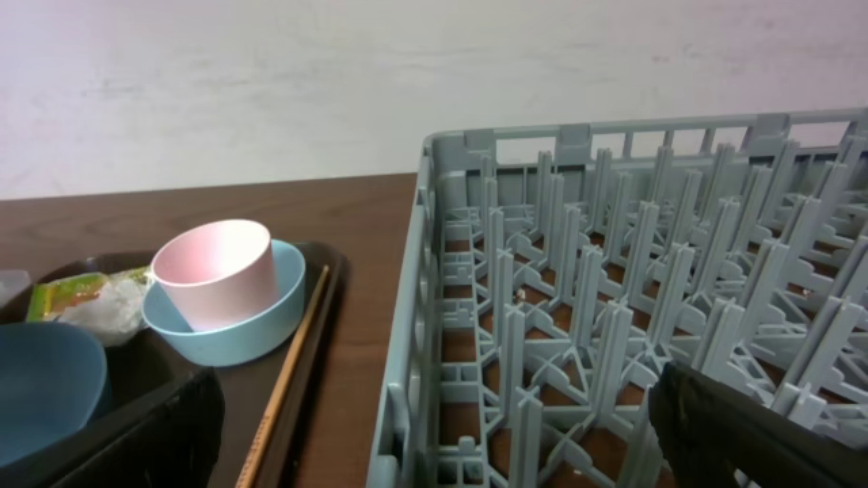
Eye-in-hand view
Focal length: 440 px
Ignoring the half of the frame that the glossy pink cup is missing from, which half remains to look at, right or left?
left
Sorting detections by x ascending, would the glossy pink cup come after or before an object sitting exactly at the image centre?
before
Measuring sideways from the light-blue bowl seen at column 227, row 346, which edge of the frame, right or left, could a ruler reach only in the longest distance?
right
